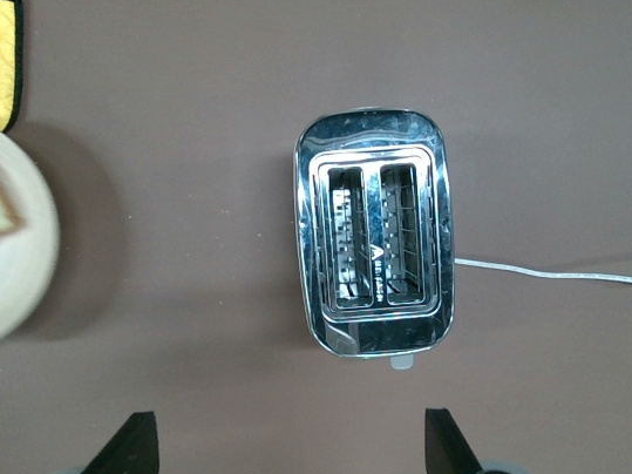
- point-to-point distance pixel x=365, y=471–the toaster at pixel x=374, y=231: 40 centimeters
